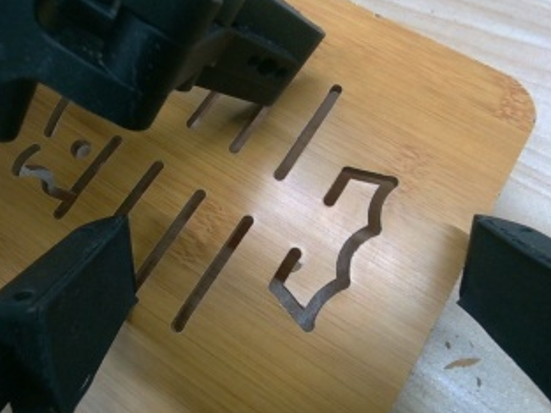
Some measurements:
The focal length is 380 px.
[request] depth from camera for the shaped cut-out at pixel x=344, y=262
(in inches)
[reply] 3.5 in
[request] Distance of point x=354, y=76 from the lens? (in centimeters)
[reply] 10.2 cm
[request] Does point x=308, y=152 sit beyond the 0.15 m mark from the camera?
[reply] no
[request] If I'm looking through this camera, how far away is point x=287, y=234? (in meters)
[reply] 0.091 m
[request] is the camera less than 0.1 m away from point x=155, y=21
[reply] yes
